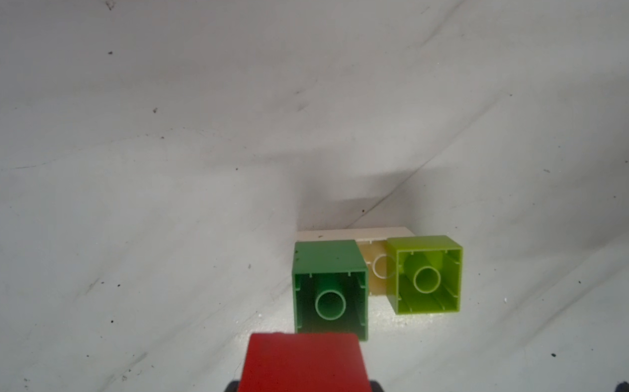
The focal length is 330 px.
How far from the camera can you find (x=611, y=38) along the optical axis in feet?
0.589

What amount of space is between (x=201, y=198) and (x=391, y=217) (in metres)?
0.108

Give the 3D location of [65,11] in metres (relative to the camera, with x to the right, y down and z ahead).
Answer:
(-0.126, -0.087, 0.171)

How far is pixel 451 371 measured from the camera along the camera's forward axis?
0.687 feet

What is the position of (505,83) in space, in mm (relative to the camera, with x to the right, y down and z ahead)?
(100, -55, 181)

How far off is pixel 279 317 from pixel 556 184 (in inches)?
6.84

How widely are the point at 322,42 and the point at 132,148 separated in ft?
0.377

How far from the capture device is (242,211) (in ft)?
0.619

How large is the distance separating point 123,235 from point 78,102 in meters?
0.071

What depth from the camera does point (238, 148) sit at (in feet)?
0.601

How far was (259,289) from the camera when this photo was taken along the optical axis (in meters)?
0.197

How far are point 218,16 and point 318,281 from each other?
0.133 m

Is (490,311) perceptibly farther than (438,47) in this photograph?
Yes

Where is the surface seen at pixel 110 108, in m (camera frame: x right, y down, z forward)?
(-0.109, -0.043, 0.178)

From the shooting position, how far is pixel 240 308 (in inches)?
7.83

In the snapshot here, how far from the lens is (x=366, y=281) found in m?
0.139

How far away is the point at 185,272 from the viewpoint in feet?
0.637

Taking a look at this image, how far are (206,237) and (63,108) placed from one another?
98 millimetres

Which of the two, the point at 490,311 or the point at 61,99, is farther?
the point at 490,311

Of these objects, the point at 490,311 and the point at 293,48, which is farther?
the point at 490,311

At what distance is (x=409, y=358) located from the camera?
207 mm
